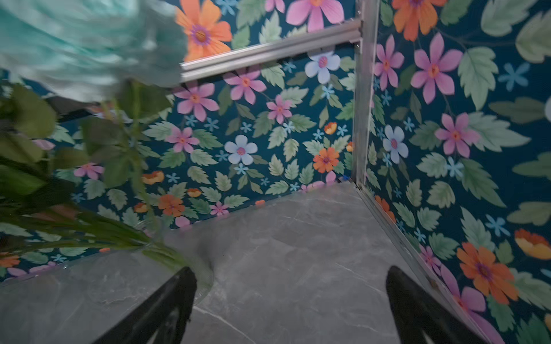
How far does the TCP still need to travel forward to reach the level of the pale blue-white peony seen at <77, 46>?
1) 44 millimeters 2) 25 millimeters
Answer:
1
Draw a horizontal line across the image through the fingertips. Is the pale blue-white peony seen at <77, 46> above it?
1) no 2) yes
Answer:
2
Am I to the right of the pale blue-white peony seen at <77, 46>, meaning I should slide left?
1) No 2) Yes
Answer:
2
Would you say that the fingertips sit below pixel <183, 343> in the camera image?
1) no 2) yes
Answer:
1
